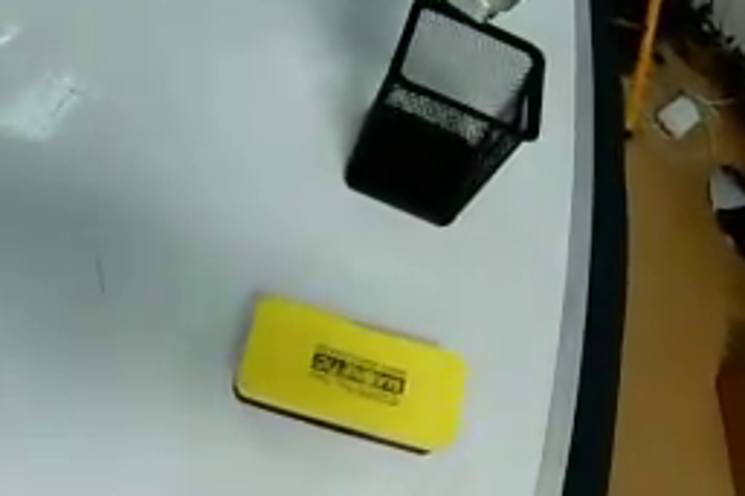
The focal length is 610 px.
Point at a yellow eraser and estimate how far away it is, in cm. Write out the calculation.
Position in the image: (331, 369)
Edges: (247, 344), (458, 408)
Apparent size = √((458 - 247)² + (408 - 344)²) = 220 px
Physical size ≈ 10.6 cm
Distance = focal length × physical size / apparent size = 610 × 10.6 / 220 = 29.4 cm
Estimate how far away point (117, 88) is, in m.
0.350
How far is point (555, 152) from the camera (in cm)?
41.3
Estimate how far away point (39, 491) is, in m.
0.254
